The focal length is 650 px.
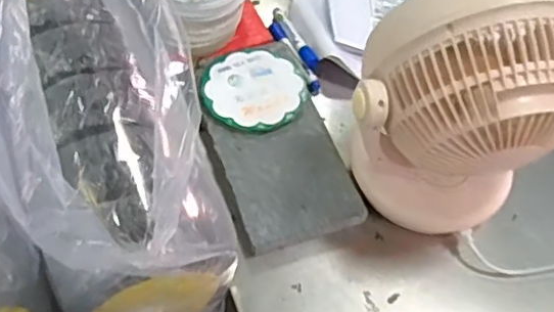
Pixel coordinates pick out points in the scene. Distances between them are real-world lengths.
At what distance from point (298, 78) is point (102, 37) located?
26.5 centimetres

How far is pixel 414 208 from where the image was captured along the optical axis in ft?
2.612

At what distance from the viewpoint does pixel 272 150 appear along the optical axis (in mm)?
851

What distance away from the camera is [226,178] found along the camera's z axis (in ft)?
2.694

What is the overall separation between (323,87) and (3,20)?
1.527ft

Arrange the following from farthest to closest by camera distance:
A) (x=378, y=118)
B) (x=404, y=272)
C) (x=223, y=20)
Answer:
(x=223, y=20) → (x=404, y=272) → (x=378, y=118)

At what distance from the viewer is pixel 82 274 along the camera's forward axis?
2.009ft

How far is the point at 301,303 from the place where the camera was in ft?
2.507

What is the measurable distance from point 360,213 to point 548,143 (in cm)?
23.4

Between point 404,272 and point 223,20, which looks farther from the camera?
point 223,20

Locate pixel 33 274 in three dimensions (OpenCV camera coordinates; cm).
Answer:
(-25.8, 12.6, 67.0)

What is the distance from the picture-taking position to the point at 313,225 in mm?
805

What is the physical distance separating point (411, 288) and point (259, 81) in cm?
33.8

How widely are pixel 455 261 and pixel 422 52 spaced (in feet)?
1.009

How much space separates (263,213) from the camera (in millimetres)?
795

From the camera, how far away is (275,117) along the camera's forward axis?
86.7 centimetres

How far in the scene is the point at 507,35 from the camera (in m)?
0.609

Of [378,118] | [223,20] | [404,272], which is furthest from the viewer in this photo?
[223,20]

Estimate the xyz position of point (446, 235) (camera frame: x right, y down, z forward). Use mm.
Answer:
(214, 102, 831)

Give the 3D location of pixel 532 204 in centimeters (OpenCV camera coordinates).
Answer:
(33.0, 6.4, 85.7)
